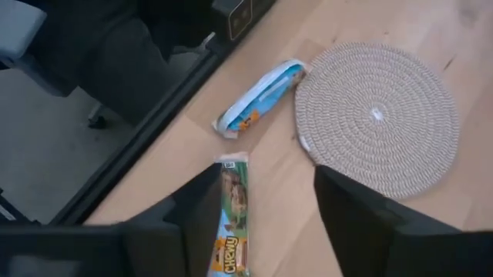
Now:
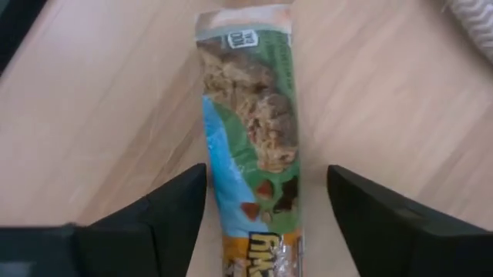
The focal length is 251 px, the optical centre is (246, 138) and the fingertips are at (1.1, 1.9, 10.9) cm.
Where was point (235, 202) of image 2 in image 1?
[222, 224]
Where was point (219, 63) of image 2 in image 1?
[220, 172]
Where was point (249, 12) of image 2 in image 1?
[233, 155]
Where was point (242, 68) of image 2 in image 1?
[228, 175]
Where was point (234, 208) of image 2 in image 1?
[222, 226]
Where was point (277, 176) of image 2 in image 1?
[238, 214]
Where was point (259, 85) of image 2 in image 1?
[234, 181]
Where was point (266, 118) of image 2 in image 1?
[236, 193]
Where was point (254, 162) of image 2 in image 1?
[231, 209]
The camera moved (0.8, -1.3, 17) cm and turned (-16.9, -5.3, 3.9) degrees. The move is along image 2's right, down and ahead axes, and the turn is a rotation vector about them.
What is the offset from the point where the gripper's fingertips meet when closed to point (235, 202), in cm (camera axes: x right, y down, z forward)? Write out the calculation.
In image 1: (222, 224)
Lens distortion: small
Corrected for the turn = (222, 224) rotated by (16.9, 5.3, -3.9) degrees = (249, 147)
Parallax in y = 147 - 202 = -55 px
Pixels from centre = 147 - 138 = 9 px
Depth = (focal length · move down - pixels from centre · move ahead) / parallax = (251 · (-1.3) - 9 · 17) / (-55) = (-326.3 - 153) / (-55) = -479.3 / (-55) = 8.7 cm
Right of the camera = (x - centre x) · depth / focal length = (235 - 246) · 8.7 / 251 = -0.4 cm
Down from the camera = (y - centre y) · depth / focal length = (202 - 138) · 8.7 / 251 = 2.2 cm
Offset = (right, down, depth) - fingertips = (-0.4, 2.2, 8.7) - (1.1, 1.9, 10.9) = (-1.5, 0.3, -2.2) cm
Between the fingers? yes
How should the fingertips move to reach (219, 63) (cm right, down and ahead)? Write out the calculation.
In image 1: (220, 172)
Lens distortion: small, but there's too little parallax to triangulate reliably
Depth ≈ 9.1 cm
Right of the camera = (x - centre x) · depth / focal length = (219 - 246) · 9.1 / 251 = -1.0 cm
Down from the camera = (y - centre y) · depth / focal length = (63 - 138) · 9.1 / 251 = -2.7 cm
Offset = (right, down, depth) - fingertips = (-1.0, -2.7, 9.1) - (1.1, 1.9, 10.9) = (-2.1, -4.6, -1.8) cm
Between the fingers? no
